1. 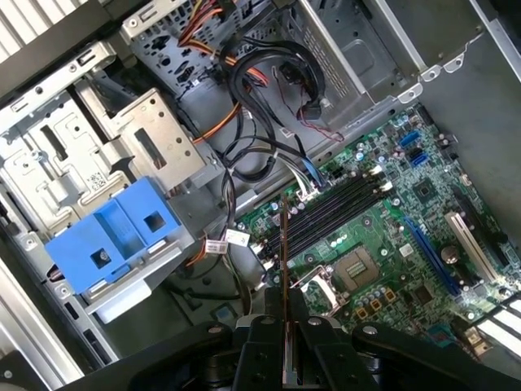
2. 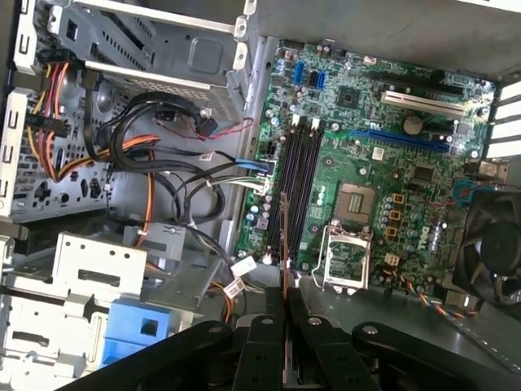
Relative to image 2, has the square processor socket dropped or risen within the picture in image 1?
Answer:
Dropped
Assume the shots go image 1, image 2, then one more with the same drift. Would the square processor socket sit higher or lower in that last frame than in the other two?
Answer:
Higher
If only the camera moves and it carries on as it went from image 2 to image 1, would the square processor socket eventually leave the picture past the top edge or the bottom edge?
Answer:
The bottom edge
